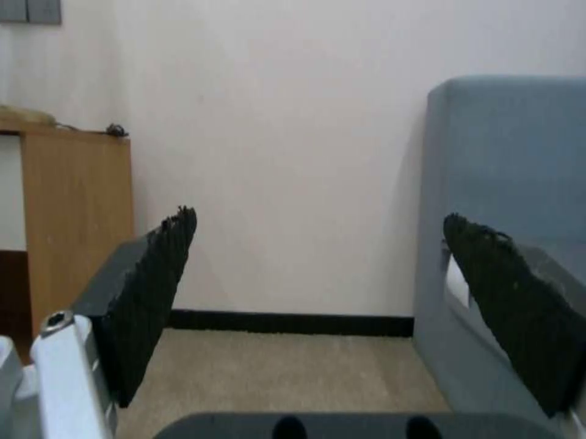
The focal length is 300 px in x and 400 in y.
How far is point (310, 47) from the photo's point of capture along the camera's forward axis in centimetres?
86.6

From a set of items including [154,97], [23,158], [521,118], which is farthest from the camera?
[154,97]

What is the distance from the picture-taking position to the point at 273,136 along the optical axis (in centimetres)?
89.0

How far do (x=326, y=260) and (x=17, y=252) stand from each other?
71.6cm

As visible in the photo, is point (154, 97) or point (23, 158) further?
point (154, 97)

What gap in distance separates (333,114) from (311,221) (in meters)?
0.248

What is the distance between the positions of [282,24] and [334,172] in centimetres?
35.4

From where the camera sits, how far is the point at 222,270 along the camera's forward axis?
0.928m

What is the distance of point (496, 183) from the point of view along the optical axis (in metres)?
0.709

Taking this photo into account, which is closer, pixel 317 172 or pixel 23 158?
pixel 23 158

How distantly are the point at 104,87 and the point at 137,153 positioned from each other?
170 millimetres

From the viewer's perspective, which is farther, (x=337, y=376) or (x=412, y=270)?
(x=412, y=270)

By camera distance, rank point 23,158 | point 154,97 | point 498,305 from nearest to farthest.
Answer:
point 498,305 → point 23,158 → point 154,97

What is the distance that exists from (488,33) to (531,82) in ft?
0.690

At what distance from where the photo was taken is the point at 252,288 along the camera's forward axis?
36.82 inches

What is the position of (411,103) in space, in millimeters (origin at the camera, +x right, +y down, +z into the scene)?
(350, -260, 878)

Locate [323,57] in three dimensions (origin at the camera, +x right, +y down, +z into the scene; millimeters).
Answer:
(88, -357, 868)

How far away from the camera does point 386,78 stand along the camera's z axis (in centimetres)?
87.2

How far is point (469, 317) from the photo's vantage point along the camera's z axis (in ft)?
1.874

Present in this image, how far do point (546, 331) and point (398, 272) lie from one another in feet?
2.955

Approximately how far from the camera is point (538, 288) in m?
0.079

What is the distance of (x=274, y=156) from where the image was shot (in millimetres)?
896

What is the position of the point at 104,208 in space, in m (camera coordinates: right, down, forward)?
(-0.444, -0.021, 0.700)
